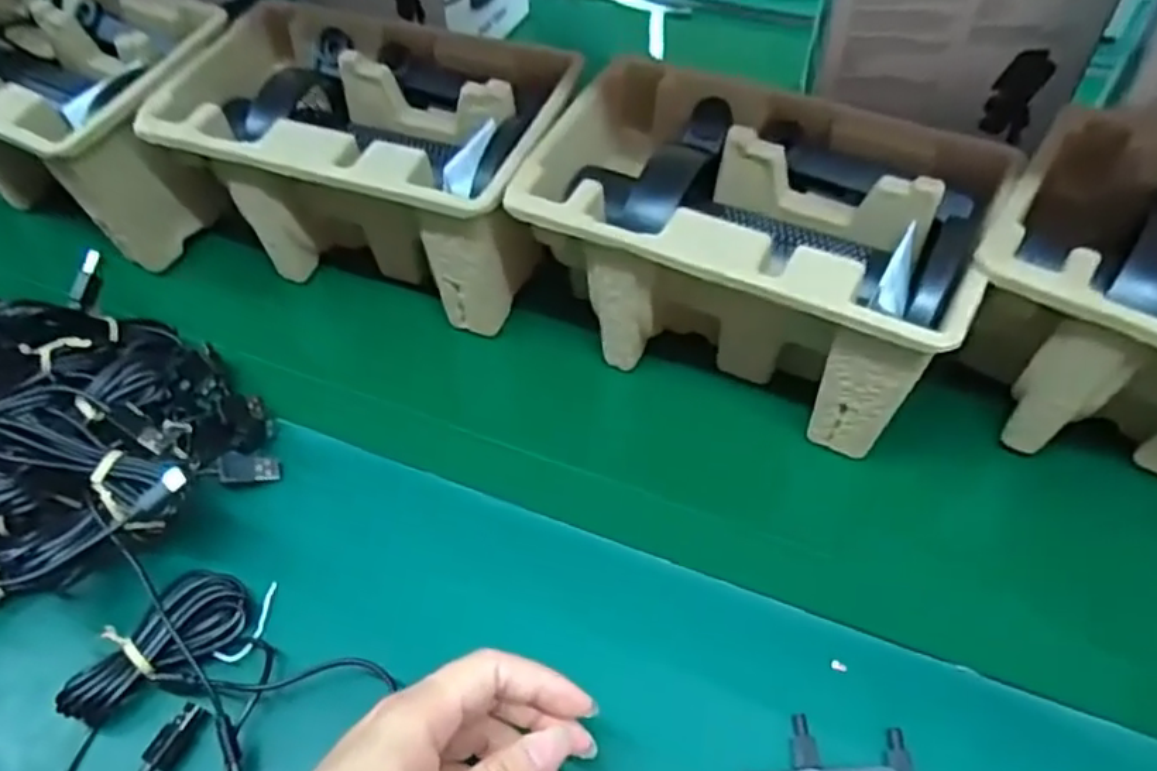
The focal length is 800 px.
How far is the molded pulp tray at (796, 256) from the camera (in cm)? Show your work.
Endpoints: (512, 176), (975, 315)
Actual size: about 26.4 cm
Size in the image = sqrt((975 - 512)^2 + (315 - 176)^2) = 483 px
Distance = focal length * actual size / size in the image = 800 * 26.4 / 483 = 43.7 cm
